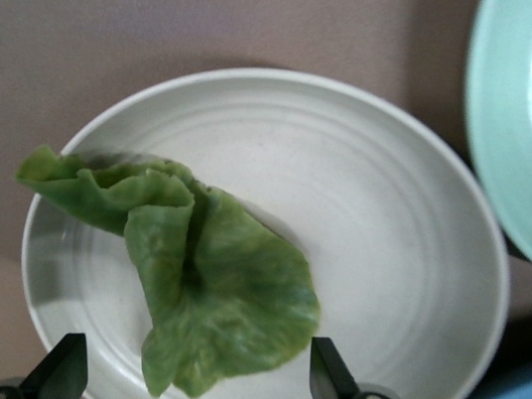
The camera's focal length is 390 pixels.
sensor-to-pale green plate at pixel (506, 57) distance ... 12.2 cm
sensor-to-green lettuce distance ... 17.2 cm
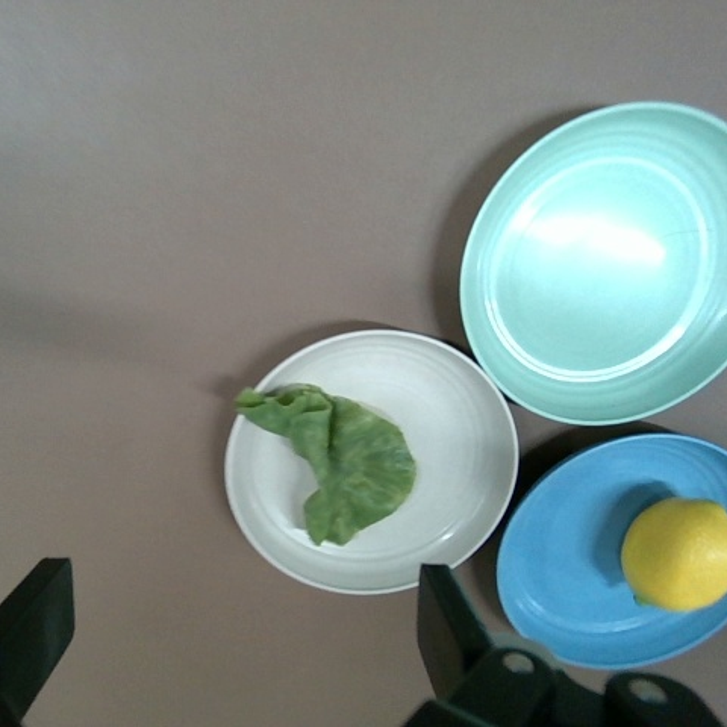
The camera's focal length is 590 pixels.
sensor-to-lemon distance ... 38.4 cm
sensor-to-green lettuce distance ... 40.8 cm
